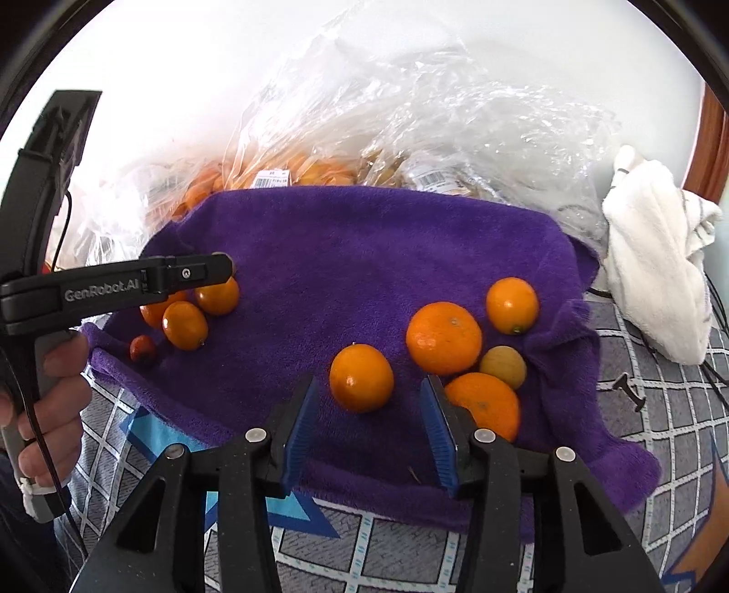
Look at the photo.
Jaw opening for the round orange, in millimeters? It's about 30 mm across.
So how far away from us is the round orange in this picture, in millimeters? Its depth is about 122 mm.
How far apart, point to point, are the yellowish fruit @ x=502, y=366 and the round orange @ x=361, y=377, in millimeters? Around 70 mm, point to point.
